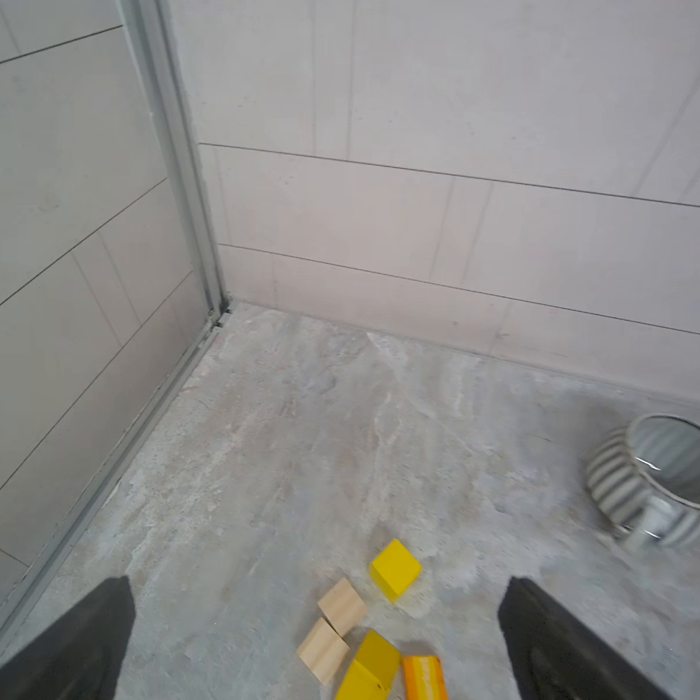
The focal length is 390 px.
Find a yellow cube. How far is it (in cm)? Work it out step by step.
Pixel: (395, 570)
Opposite edges: (378, 586), (410, 554)
Apparent span = √((410 - 378)² + (586 - 554)²) = 45 px
Real span ≈ 3.5 cm
Depth = focal length × real span / apparent span = 390 × 3.5 / 45 = 30.3 cm
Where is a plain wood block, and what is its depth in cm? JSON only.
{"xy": [344, 606], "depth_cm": 31.8}
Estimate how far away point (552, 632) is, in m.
0.074
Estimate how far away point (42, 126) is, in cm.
31.0
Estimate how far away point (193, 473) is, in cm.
40.7
